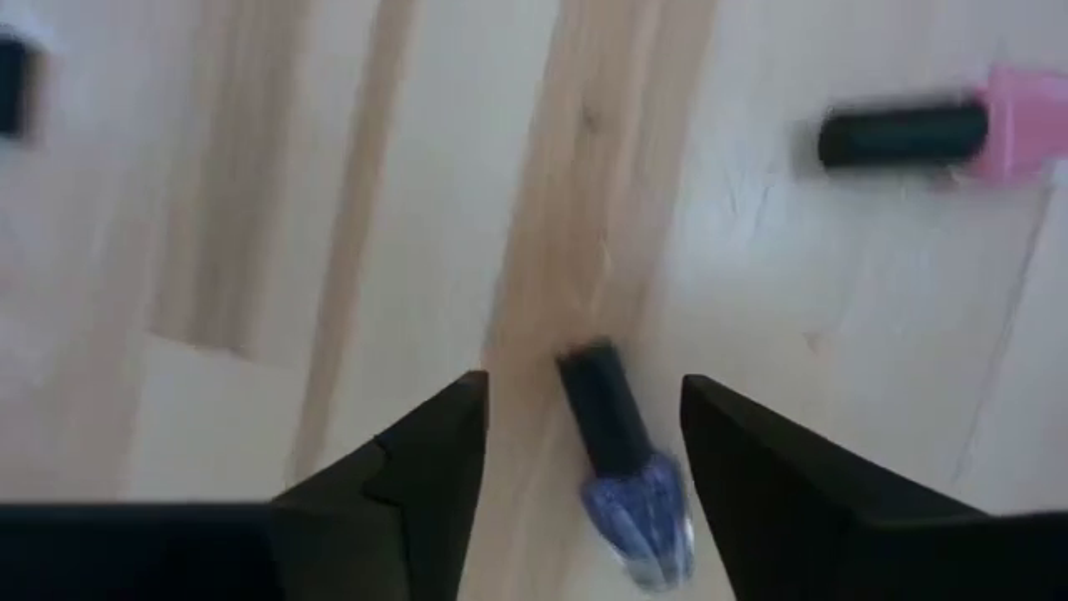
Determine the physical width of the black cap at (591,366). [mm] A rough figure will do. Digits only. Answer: 15
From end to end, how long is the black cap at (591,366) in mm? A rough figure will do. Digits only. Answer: 32
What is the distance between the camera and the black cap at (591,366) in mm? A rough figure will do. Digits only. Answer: 129
